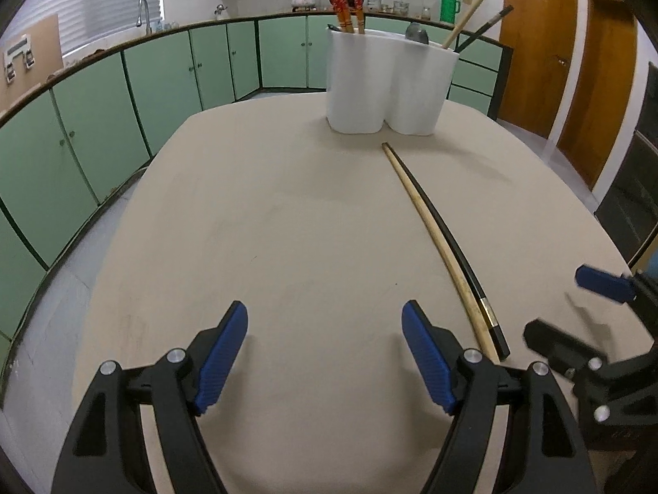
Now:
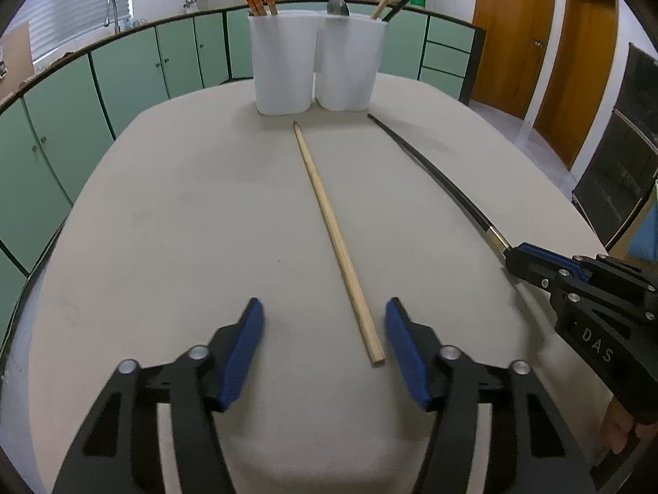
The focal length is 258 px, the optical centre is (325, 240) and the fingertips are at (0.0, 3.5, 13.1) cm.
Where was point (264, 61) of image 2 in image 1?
[346, 79]
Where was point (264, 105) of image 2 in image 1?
[338, 122]
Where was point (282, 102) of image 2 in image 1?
[358, 121]
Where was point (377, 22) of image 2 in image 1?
[451, 53]
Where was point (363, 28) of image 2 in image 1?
[439, 57]
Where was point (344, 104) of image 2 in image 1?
[413, 128]
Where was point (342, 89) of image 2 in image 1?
[413, 113]
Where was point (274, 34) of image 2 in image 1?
[360, 53]
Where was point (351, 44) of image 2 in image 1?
[426, 71]
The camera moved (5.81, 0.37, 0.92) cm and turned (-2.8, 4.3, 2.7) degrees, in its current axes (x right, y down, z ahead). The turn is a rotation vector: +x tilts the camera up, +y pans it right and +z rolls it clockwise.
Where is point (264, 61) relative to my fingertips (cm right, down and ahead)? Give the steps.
In image 1: (346, 79)
Lens distortion: too large to triangulate
Estimated depth ≈ 21.0 cm
Right of the camera ≈ -6.2 cm
Down from the camera ≈ -18.2 cm
From the fingertips = (right, down, depth) - fingertips = (-6.2, -18.2, 21.0) - (0.0, 3.5, 13.1) = (-6.2, -21.7, 7.9) cm
Between the fingers? no
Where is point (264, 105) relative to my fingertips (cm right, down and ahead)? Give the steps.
In image 1: (338, 122)
Lens distortion: too large to triangulate
Estimated depth ≈ 25.8 cm
Right of the camera ≈ -6.9 cm
Down from the camera ≈ -15.4 cm
From the fingertips = (right, down, depth) - fingertips = (-6.9, -15.4, 25.8) - (0.0, 3.5, 13.1) = (-6.9, -18.9, 12.7) cm
Between the fingers? no
